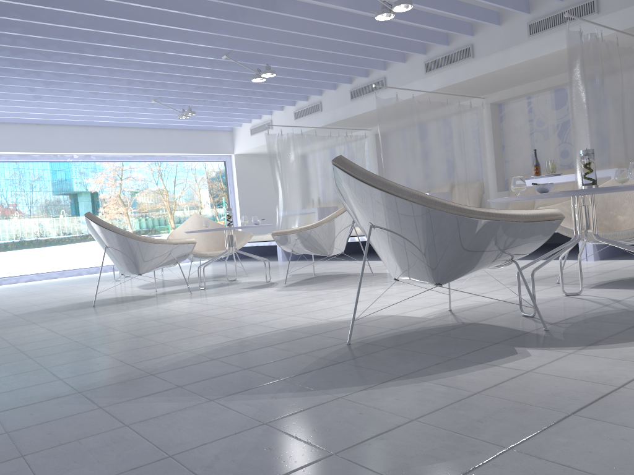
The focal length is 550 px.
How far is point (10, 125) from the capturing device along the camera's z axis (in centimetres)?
835

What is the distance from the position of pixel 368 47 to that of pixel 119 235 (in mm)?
3943

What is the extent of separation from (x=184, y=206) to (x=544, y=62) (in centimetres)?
814

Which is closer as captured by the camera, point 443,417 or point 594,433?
point 594,433

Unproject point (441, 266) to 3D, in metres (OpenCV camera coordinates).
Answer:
(0.47, 0.11, 2.08)

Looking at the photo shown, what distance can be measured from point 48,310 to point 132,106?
4.47 m

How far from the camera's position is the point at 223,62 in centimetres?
664

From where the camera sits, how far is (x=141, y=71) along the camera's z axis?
6.73 metres

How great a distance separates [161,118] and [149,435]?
835cm

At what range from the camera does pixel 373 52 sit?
6706mm

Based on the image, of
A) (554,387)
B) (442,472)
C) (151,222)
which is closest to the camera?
(442,472)

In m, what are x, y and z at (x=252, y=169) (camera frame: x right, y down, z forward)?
(-1.29, -1.35, 10.93)

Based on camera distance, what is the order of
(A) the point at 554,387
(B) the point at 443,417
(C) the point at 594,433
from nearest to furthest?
1. (C) the point at 594,433
2. (B) the point at 443,417
3. (A) the point at 554,387

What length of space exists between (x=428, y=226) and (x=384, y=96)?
5.73 m

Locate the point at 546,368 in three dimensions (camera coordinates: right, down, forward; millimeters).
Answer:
(685, 391, 1640)

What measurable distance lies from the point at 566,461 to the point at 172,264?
403 centimetres

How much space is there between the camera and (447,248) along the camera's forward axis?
79.7 inches

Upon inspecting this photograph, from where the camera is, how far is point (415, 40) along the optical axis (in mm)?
6177

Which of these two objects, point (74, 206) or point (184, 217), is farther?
point (184, 217)

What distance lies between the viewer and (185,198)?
11.9 m

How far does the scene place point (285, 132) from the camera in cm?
927

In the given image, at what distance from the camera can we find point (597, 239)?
2469 mm

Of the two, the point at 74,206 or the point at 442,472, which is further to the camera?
the point at 74,206
